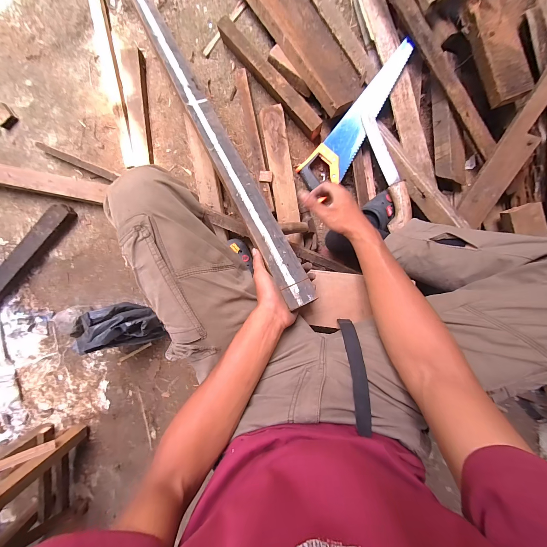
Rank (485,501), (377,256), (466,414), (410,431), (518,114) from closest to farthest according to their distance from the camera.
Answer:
(485,501) → (466,414) → (410,431) → (377,256) → (518,114)

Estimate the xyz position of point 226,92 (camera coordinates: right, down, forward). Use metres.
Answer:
(-0.139, -0.535, 0.727)

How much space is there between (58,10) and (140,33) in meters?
0.28

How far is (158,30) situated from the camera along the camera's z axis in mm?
639

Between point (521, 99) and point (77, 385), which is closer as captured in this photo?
point (521, 99)

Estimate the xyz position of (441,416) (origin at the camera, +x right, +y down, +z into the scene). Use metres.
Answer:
(0.180, 0.153, 0.267)

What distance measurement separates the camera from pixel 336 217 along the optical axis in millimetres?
449

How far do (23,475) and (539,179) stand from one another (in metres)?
1.55

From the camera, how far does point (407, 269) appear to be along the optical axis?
49.6 centimetres

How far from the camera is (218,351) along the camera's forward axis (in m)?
0.38

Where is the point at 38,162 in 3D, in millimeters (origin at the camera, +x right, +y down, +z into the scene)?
(-765, -361, 799)

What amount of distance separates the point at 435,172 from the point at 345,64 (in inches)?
14.65

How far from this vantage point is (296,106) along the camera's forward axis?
0.65 m

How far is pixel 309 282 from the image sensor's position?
421 millimetres

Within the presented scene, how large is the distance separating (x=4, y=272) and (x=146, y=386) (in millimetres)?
604

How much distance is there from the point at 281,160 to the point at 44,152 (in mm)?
758

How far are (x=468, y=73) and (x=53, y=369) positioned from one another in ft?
5.03

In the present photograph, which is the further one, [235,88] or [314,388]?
[235,88]

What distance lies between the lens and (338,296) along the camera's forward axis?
19.26 inches

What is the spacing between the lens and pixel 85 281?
83.4cm

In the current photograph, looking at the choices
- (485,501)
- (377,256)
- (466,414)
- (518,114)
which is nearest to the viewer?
(485,501)

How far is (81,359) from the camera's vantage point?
0.86 metres

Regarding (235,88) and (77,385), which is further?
(77,385)
